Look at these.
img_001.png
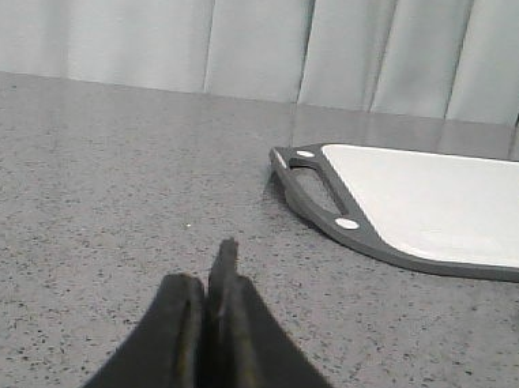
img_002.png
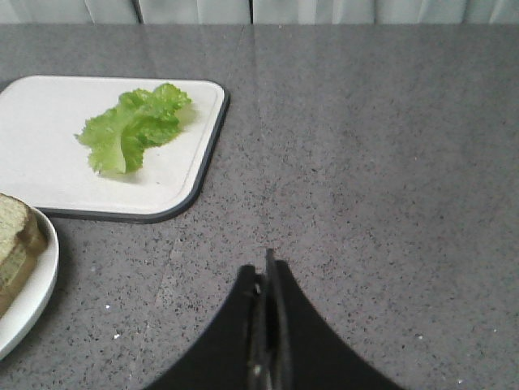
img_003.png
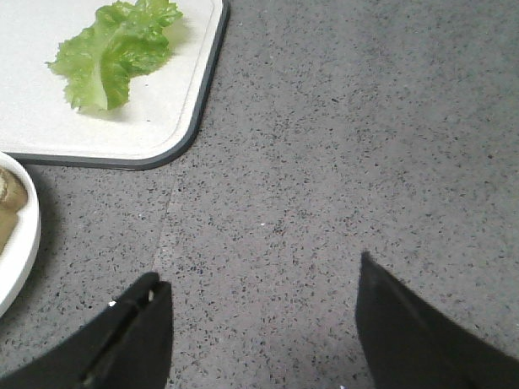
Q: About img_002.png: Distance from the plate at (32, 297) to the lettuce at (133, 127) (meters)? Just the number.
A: 0.204
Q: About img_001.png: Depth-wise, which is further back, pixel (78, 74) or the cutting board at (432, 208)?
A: pixel (78, 74)
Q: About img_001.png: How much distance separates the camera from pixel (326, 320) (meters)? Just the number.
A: 0.338
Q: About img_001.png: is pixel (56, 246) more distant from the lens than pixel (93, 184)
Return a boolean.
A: False
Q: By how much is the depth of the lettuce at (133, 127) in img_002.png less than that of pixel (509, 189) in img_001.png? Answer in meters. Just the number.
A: 0.121
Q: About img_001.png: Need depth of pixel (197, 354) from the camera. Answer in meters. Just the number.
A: 0.107
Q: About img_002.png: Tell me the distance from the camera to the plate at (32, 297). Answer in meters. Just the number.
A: 0.320
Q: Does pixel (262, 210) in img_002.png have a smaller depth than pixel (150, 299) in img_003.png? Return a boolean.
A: False
